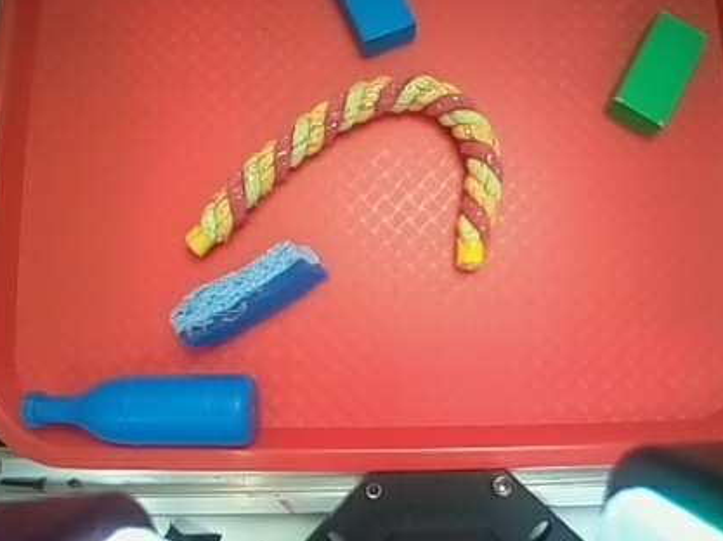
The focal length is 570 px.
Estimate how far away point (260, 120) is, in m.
0.29
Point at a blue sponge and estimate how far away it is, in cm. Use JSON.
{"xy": [248, 292], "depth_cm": 25.7}
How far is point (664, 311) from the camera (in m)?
0.29
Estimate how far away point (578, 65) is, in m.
0.30
